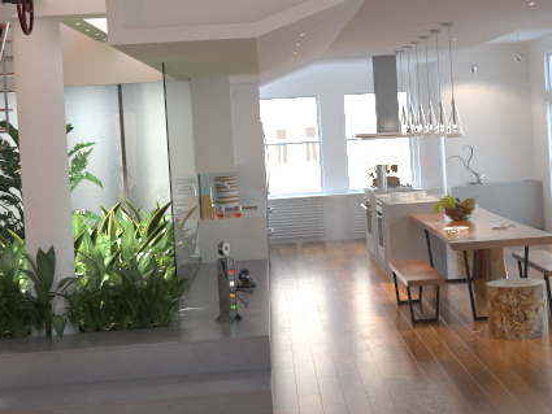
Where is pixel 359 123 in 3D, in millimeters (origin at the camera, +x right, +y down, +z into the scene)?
(1236, -1235, 17036)

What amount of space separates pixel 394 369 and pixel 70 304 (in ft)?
7.51

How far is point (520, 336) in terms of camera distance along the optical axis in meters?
8.67

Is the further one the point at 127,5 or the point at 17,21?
the point at 17,21

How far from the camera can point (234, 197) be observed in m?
13.6

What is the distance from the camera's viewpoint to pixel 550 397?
687 centimetres

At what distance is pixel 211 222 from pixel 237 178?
2.53m

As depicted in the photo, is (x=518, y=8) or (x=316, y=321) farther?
(x=316, y=321)

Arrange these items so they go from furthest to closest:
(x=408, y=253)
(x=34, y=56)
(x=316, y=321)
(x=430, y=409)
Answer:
1. (x=408, y=253)
2. (x=316, y=321)
3. (x=34, y=56)
4. (x=430, y=409)

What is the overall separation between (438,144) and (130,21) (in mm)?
10307

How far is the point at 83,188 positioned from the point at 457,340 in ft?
17.0

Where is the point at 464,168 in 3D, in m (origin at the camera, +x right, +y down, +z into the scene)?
(2.71, -0.56, 16.41)

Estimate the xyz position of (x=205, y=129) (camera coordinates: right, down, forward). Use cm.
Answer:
(-71, -80, 1180)

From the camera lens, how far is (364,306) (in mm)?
10726

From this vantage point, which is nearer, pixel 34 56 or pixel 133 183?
pixel 34 56

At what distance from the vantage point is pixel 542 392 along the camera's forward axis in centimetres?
700

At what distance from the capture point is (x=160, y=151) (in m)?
12.5

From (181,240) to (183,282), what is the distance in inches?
34.7

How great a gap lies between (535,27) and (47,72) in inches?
279

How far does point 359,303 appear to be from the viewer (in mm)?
10973

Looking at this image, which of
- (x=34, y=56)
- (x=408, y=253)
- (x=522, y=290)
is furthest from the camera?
(x=408, y=253)

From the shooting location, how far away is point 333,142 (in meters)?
16.9

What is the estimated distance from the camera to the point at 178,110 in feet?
33.1
